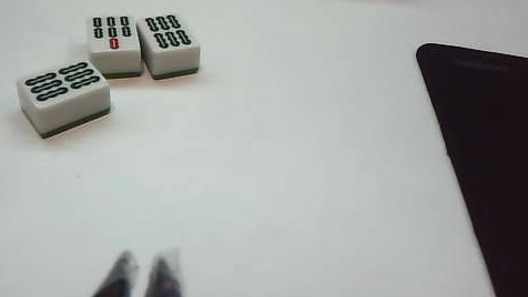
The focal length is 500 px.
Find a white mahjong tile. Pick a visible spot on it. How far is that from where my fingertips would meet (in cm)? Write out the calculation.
Where the fingertips would meet: at (141, 280), depth ~ 9.5 cm
White mahjong tile: at (66, 96), depth ~ 27.9 cm
Forward = object depth - fingertip depth = 27.9 - 9.5 = 18.4 cm
Right of the fingertips ~ -6.0 cm
Down from the fingertips ~ -2.8 cm
Total distance = sqrt(forward**2 + right**2 + down**2) = sqrt(18.4**2 + (-6.0)**2 + (-2.8)**2) = 19.6 cm
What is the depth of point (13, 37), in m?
0.362
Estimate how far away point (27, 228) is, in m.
0.238
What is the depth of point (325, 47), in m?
0.374
